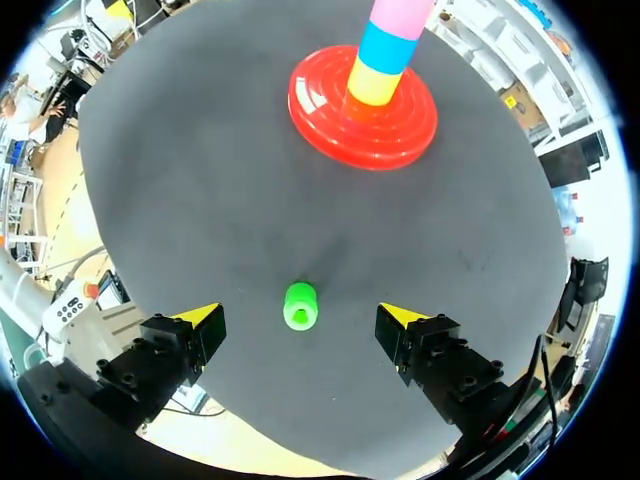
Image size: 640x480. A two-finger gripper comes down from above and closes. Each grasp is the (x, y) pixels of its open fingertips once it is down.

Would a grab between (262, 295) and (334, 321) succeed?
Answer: Yes

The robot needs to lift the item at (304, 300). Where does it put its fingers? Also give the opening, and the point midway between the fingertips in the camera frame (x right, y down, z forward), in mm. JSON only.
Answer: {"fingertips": [[274, 297], [329, 306]], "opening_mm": 45, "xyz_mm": [-5, 56, 166]}

